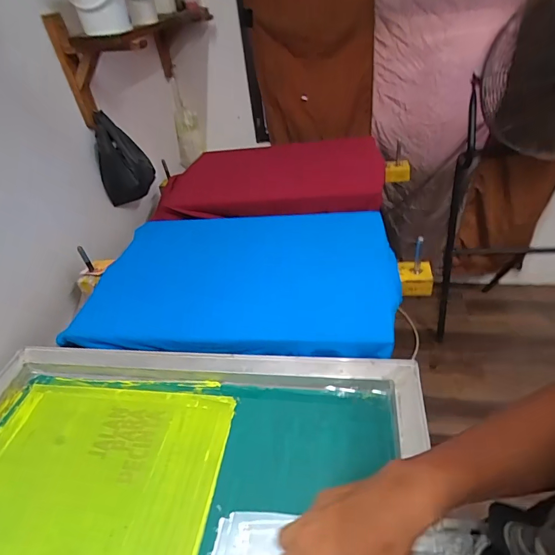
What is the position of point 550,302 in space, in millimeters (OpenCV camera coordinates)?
(1261, 116, 1771)

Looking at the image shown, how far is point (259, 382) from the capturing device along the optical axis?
1.903 ft

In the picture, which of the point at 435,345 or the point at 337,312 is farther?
the point at 435,345

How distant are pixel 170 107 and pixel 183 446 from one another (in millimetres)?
1237

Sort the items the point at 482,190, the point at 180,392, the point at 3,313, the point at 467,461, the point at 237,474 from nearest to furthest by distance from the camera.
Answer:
the point at 467,461, the point at 237,474, the point at 180,392, the point at 3,313, the point at 482,190

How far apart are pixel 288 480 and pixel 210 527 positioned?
103 millimetres

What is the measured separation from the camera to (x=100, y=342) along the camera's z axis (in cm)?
72.5

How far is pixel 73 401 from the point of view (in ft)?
1.975

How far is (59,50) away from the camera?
2.906 feet

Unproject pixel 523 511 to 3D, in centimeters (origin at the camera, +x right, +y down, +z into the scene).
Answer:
(21.2, 20.1, 32.9)

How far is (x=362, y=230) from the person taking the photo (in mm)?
929

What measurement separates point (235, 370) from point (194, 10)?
113.4 centimetres

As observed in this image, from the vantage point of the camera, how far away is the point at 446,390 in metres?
1.529

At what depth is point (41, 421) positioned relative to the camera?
58.0cm

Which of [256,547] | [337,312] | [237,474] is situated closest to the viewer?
[256,547]

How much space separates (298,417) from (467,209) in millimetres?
1350

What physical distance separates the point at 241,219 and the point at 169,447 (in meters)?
0.581

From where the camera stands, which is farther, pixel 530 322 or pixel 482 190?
pixel 530 322

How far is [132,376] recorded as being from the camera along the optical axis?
622 mm

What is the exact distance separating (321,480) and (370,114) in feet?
4.213

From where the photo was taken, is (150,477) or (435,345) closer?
(150,477)

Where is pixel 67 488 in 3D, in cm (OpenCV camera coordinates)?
(-27.2, 27.4, 49.7)

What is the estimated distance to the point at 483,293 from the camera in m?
1.869
